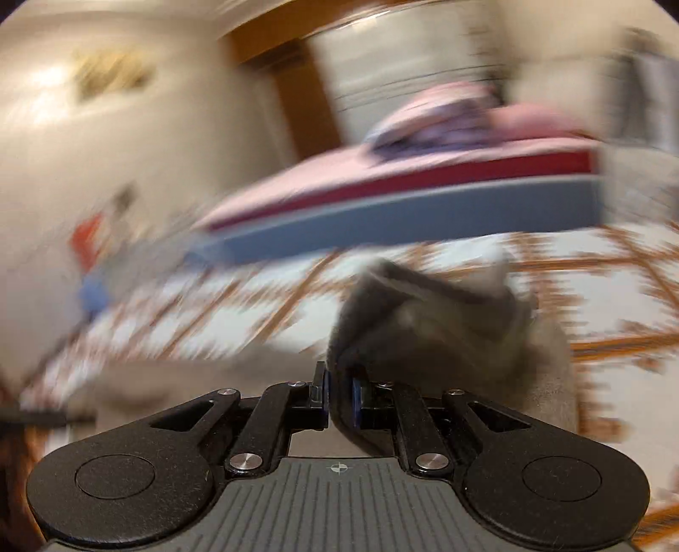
Range to the pink bed at (x=413, y=164), in centimeters? Leave out the unit.
Answer: 107.2
the depth at the spot at pixel (x=540, y=302), in centimeters? Leave out the unit.
Answer: 33.6
Camera-wise, the spot at pixel (x=165, y=204) or the spot at pixel (x=371, y=202), which is closer?
Answer: spot at pixel (x=371, y=202)
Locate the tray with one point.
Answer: not in frame
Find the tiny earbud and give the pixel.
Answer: not in view
